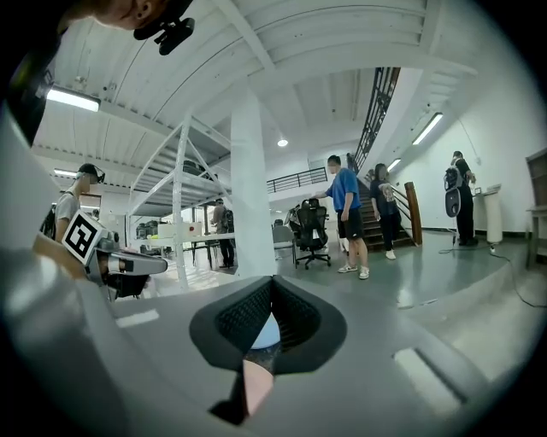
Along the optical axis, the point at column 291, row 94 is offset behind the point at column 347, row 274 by 2.22 m.
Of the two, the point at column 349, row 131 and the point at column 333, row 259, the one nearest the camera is the point at column 333, row 259.
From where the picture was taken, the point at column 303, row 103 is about 4.21 m away.
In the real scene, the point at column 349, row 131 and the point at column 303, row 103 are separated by 2.71 m, point to point.
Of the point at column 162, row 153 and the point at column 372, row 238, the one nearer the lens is the point at column 162, row 153.
